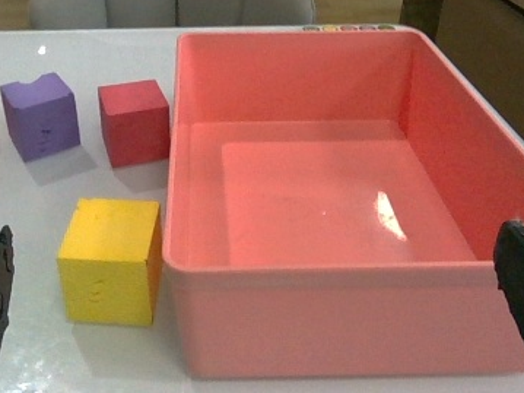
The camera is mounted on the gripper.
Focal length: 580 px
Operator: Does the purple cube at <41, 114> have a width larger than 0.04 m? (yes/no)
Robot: yes
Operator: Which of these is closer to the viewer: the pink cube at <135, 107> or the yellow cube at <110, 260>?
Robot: the yellow cube
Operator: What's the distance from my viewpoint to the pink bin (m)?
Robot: about 0.549 m
